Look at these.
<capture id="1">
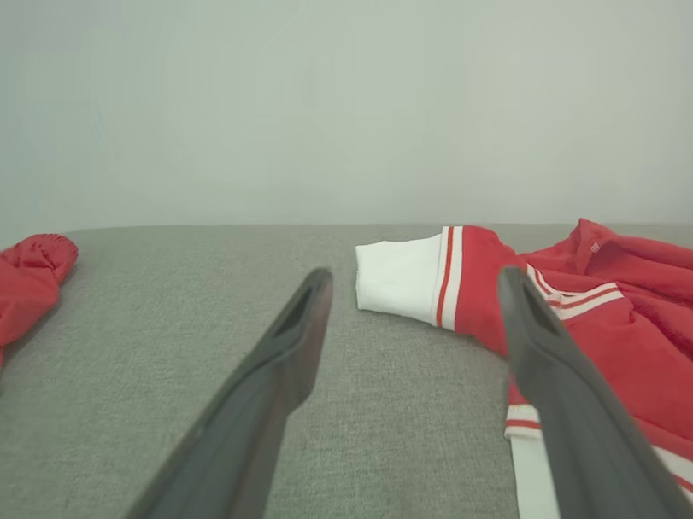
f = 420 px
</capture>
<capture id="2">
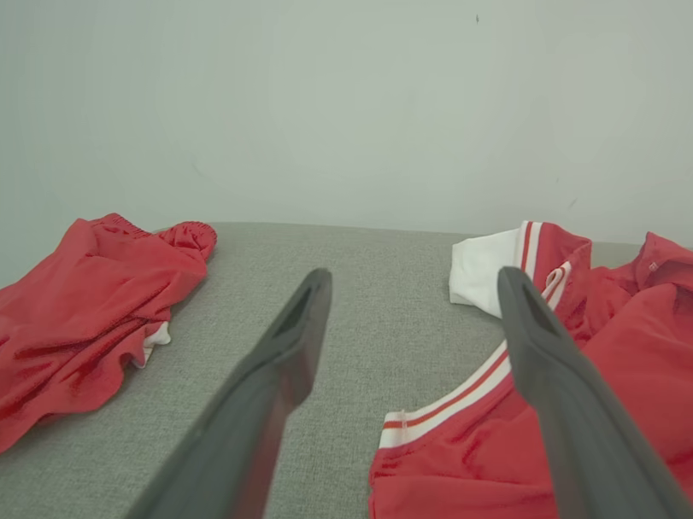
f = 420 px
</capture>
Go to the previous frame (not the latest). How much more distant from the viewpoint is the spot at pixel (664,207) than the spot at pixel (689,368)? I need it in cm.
40 cm
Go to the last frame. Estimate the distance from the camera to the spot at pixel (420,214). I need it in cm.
63 cm
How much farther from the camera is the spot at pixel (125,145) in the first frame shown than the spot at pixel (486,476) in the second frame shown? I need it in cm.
37 cm
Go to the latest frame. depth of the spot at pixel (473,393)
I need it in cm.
23 cm
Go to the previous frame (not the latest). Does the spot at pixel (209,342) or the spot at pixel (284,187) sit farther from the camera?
the spot at pixel (284,187)
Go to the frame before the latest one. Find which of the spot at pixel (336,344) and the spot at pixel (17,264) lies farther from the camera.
the spot at pixel (17,264)
